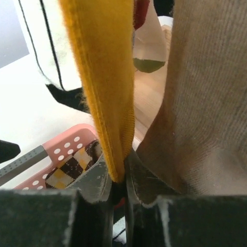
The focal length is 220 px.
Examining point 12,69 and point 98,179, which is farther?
point 12,69

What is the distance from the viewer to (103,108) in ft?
0.238

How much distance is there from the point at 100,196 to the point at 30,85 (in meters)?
0.453

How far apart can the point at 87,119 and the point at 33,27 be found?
0.887 ft

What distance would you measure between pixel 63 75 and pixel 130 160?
8.4 centimetres

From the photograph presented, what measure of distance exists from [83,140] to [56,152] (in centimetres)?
3.9

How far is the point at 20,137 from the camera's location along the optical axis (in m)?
0.386

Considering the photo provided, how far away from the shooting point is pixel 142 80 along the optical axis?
0.452 meters

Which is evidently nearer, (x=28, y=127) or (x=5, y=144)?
(x=5, y=144)

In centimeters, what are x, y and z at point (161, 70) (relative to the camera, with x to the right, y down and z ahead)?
(8.0, -11.3, 47.1)

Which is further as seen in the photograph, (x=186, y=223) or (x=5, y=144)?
(x=5, y=144)

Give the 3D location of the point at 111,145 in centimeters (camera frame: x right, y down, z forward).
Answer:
(-0.4, 0.8, 8.4)

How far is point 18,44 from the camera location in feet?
1.894

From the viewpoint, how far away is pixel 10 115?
41.9 cm

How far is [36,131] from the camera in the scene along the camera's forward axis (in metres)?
0.390

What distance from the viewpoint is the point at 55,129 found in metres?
0.390

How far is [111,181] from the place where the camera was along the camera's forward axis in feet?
0.289
